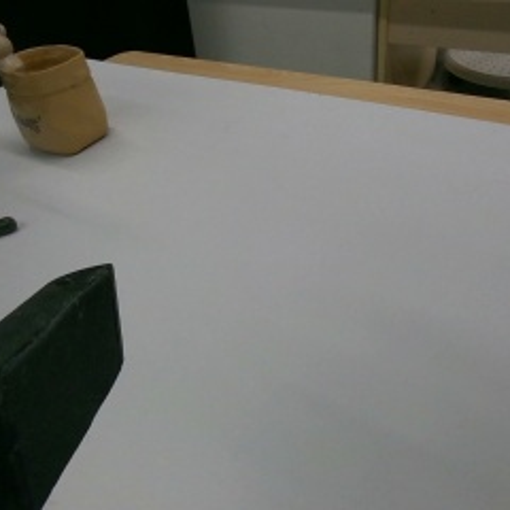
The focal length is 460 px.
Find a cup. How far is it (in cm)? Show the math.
Pixel: (58, 100)
Edges: (9, 103), (86, 62)
Size in pixels = sqrt((86 - 9)^2 + (103 - 62)^2) = 87 px
Actual size ≈ 7.6 cm
Distance from the camera = focal length * actual size / size in pixels = 460 * 7.6 / 87 = 40.2 cm
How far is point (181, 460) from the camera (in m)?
0.198
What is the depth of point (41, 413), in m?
0.067
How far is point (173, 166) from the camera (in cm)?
39.1
